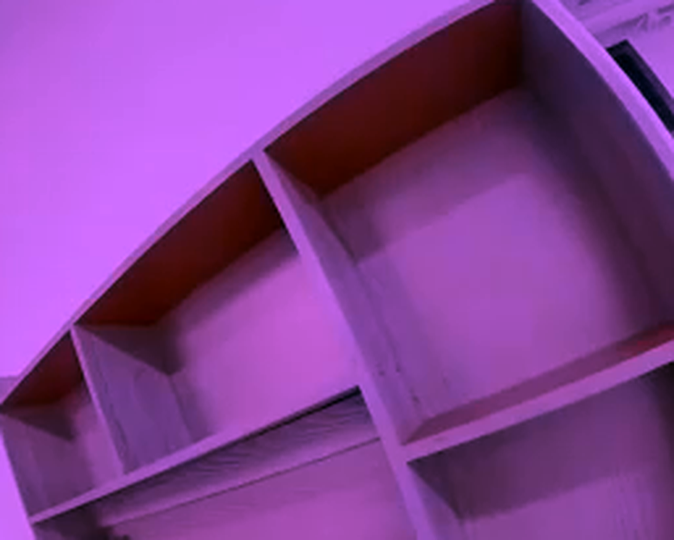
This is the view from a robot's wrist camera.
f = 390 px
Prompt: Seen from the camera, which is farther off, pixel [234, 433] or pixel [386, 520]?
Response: I think pixel [386, 520].

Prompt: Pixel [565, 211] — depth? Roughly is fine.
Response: It's about 38 centimeters away.

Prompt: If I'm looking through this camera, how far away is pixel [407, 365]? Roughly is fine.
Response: It's about 41 centimeters away.

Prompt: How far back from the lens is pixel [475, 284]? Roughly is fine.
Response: Roughly 40 centimeters from the viewpoint.

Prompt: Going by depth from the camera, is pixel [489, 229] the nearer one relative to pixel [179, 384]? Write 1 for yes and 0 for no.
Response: 1

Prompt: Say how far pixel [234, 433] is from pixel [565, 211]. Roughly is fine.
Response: Around 37 centimeters, point to point.

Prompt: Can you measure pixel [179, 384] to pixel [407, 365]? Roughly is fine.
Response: Approximately 31 centimeters.

